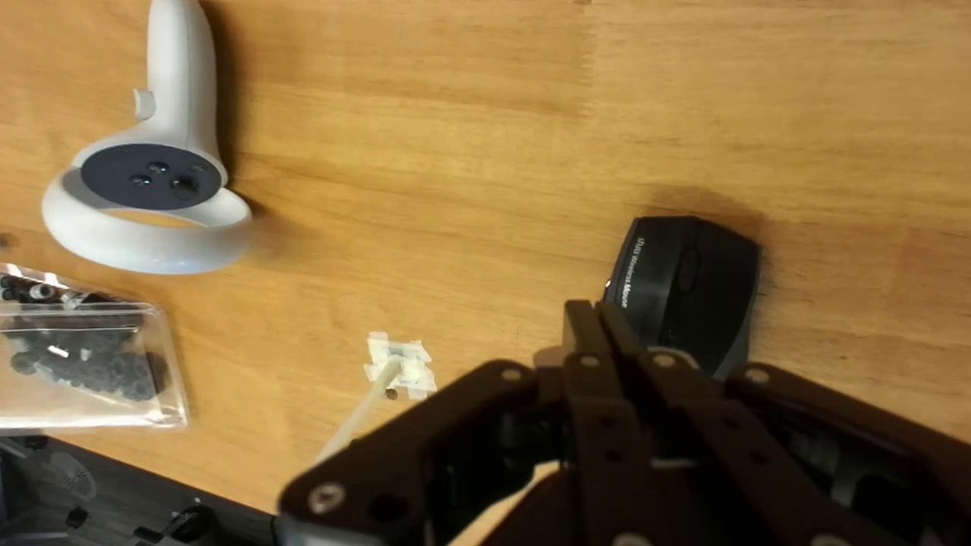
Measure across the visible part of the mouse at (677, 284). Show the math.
Actual size ≈ 6.1 cm
Edges: (616, 259), (751, 315)
Apparent size = √((751 − 616)² + (315 − 259)²) = 146 px
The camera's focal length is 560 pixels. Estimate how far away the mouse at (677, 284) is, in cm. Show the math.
Depth = focal length × actual size ÷ apparent size = 560 × 6.1 ÷ 146 = 23.4 cm
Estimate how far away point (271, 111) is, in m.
0.303
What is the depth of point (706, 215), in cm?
24.6
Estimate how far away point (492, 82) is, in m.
0.255
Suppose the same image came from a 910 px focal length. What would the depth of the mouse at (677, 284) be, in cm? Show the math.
Depth = focal length × actual size ÷ apparent size = 910 × 6.1 ÷ 146 = 38.0 cm
